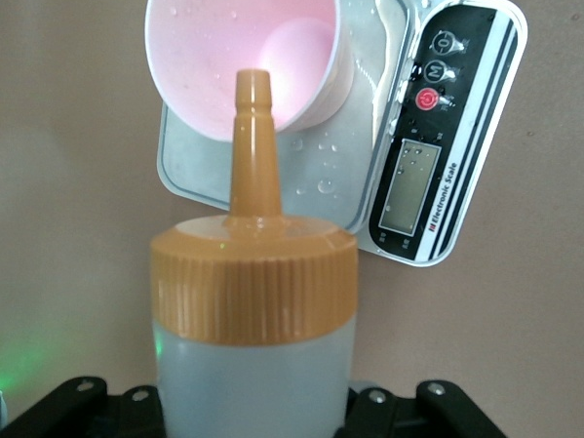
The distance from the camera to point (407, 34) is 194 millimeters.
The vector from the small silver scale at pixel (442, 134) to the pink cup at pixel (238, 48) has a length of 118 millimeters.
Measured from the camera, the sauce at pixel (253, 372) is 77 millimeters away.
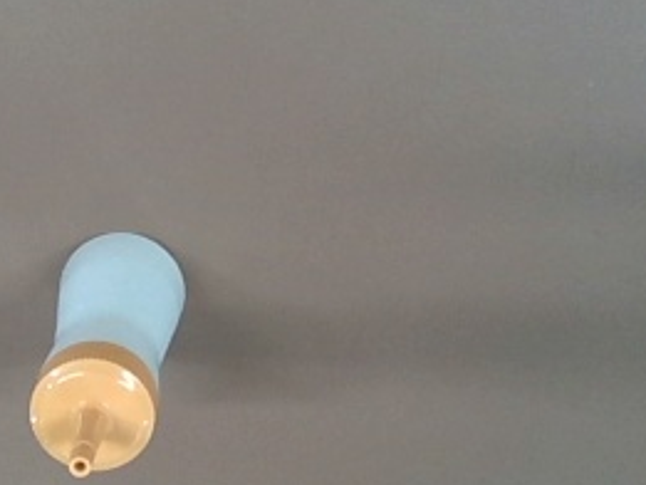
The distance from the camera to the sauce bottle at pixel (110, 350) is 400 millimeters.
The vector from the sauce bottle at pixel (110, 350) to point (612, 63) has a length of 309 millimeters.
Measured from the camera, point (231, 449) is 578 millimeters away.
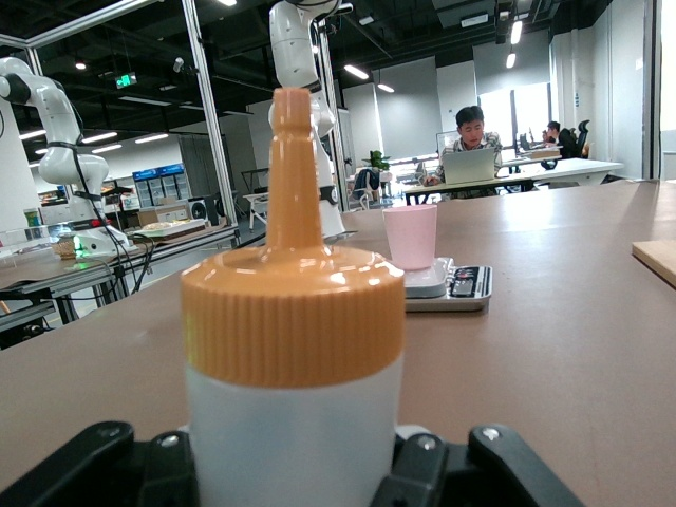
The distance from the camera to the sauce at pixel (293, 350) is 72 millimeters.
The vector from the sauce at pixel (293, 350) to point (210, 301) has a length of 18 millimeters.
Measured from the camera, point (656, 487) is 214 millimeters away.
